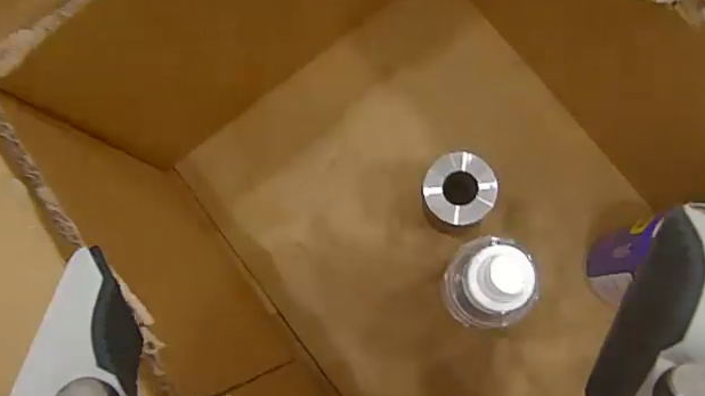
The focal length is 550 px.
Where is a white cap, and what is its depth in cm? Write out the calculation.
Location: (501, 277)
Opposite edges: (463, 277), (535, 277)
Size in pixels = 535 - 463 = 72 px
Physical size ≈ 2.8 cm
Depth = focal length × physical size / size in pixels = 550 × 2.8 / 72 = 21.4 cm
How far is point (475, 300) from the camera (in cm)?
21.5
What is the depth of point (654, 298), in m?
0.092
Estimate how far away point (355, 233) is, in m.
0.336
